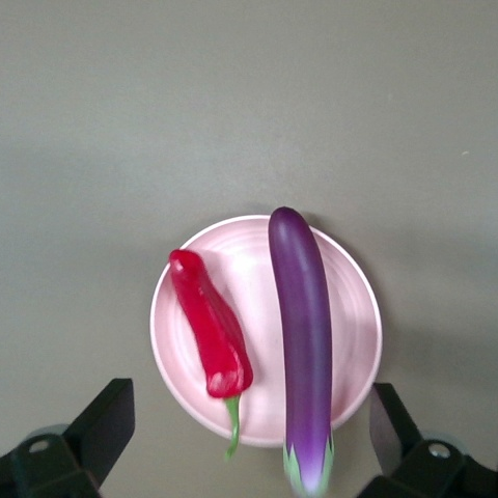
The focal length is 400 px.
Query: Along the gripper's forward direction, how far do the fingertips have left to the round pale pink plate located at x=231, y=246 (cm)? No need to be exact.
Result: ~20 cm
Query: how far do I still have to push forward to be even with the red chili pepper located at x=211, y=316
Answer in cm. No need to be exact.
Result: ~16 cm
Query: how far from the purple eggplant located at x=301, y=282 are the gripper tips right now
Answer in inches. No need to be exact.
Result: ~6 in
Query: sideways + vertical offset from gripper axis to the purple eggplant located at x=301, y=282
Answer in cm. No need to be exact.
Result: right: 3 cm, up: 3 cm
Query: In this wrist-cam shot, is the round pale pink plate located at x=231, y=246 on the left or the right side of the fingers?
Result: left
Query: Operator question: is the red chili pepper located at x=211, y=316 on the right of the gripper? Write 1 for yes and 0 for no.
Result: 0
